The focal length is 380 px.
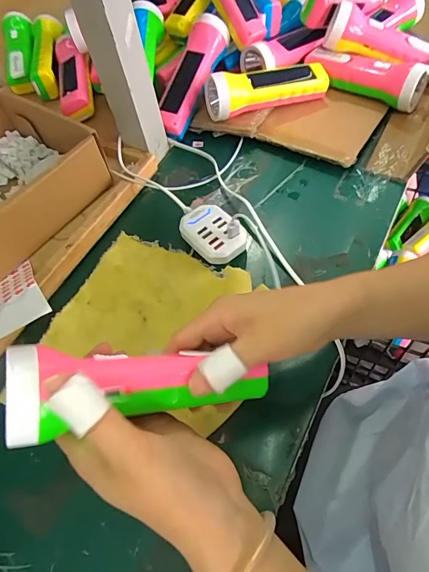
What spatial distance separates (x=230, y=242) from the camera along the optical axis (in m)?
0.399

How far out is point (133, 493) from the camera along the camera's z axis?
18.2cm

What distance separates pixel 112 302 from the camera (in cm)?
39.9

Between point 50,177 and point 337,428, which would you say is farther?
point 337,428

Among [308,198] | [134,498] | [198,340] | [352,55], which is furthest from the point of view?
[352,55]

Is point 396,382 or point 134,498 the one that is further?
point 396,382

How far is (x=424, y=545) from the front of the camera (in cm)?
21.4

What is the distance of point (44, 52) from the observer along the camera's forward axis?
0.618 meters

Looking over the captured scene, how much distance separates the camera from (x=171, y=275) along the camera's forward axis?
1.352 ft

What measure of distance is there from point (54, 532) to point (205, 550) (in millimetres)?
176

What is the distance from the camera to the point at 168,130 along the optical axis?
20.17 inches

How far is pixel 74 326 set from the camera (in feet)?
1.259

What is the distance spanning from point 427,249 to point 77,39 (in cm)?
67.7

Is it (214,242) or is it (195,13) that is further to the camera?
(195,13)

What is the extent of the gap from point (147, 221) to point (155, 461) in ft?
1.127

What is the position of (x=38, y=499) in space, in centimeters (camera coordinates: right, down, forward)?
(-14.5, 17.6, 30.9)

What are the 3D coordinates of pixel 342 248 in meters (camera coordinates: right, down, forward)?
(0.140, -0.040, 0.415)

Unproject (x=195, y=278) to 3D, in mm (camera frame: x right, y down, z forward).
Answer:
(-19, -7, 408)

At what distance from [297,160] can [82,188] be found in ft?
0.859

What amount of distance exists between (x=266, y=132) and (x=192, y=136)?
100 millimetres

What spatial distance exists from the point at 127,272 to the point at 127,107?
0.674 ft

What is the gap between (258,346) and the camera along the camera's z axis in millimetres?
237

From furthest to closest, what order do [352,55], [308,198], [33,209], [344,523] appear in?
[352,55]
[308,198]
[33,209]
[344,523]
